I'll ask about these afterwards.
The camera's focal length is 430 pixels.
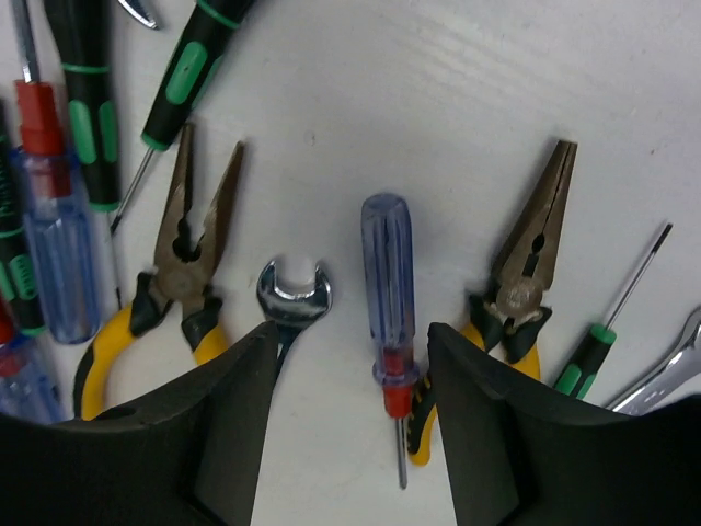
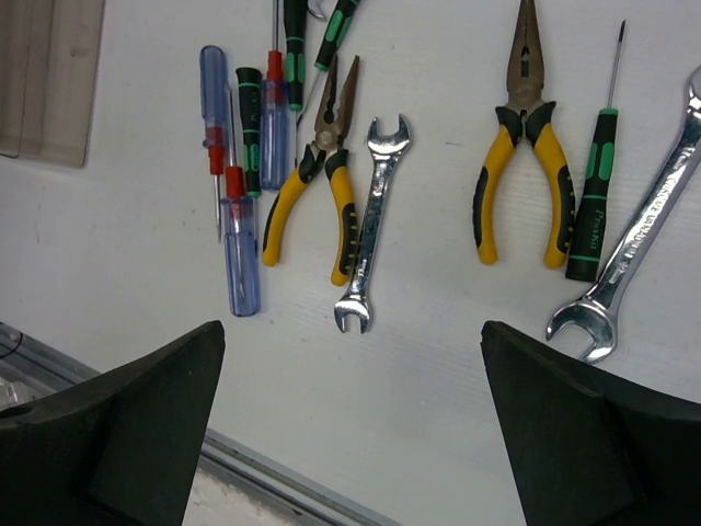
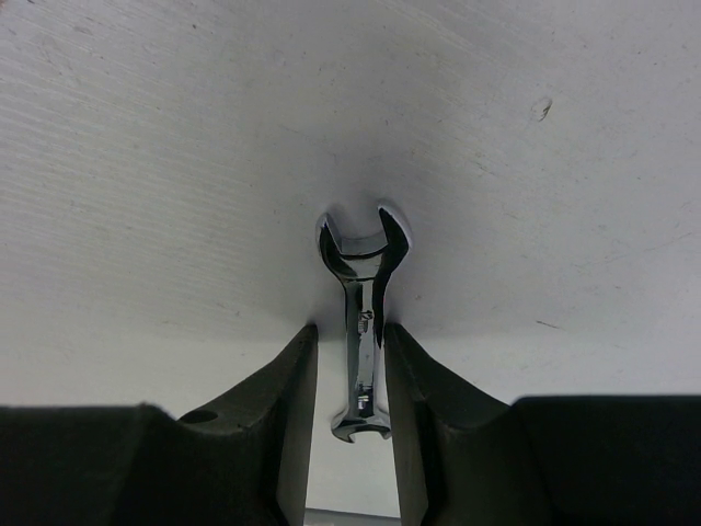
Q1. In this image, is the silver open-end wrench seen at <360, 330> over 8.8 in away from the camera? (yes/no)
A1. No.

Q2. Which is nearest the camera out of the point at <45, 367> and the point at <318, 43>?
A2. The point at <318, 43>.

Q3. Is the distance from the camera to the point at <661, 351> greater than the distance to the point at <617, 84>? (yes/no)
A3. Yes.

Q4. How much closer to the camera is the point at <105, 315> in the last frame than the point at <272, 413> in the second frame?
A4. 8.5 in.

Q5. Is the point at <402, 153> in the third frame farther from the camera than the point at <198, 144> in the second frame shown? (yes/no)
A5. No.

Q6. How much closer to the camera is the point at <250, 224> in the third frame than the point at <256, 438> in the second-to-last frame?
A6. 10.0 in.

